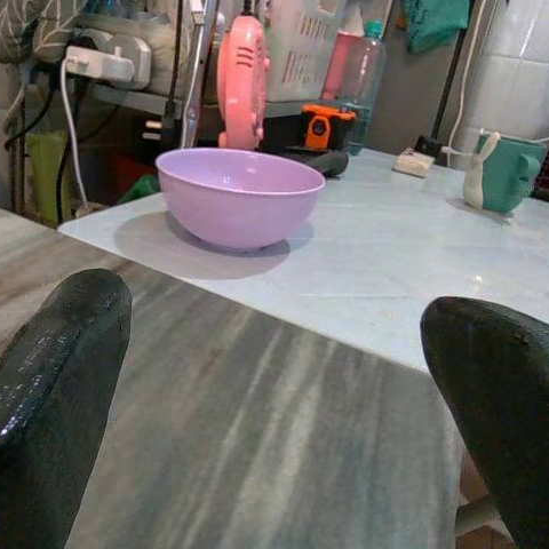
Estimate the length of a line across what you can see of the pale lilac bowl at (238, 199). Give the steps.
True span ~ 12.3 cm
Edges: (163, 190), (312, 209)
Span in the image = sqrt((312 - 163)**2 + (209 - 190)**2) = 150 px
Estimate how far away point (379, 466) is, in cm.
20.1
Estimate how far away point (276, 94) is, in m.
0.728
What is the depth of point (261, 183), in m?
0.457
